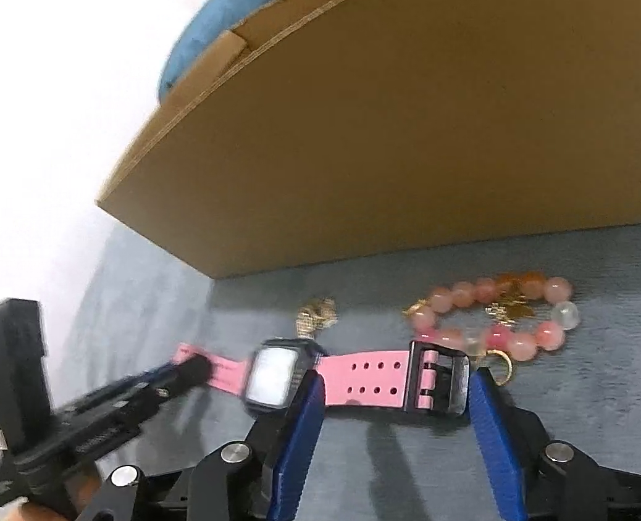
Find the real distance, not the image one, between the point at (575, 416) and the point at (101, 370). In meters, please. Number only.
=> 0.476
Camera-to-point at (575, 441) range in meters? Number only.
=> 0.084
If you measured from the camera, would the point at (101, 370) or the point at (469, 189) be closer?
=> point at (469, 189)
What's the z-distance of the point at (294, 97) from the camera in meters? Number only.
=> 0.103
Quick check: how far is the point at (469, 189) from the point at (294, 97) in meters? Number only.
=> 0.064
